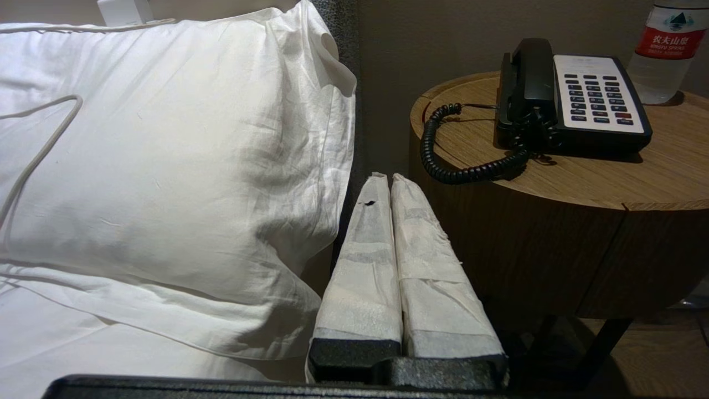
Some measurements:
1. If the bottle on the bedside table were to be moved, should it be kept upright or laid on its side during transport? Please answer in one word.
Upright
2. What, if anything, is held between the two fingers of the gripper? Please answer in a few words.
Nothing
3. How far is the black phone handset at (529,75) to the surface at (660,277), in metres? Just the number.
0.26
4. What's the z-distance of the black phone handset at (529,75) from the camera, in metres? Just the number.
0.42
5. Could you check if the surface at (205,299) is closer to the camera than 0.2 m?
No.
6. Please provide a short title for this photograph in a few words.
Robot gripper beside a bed and nightstand
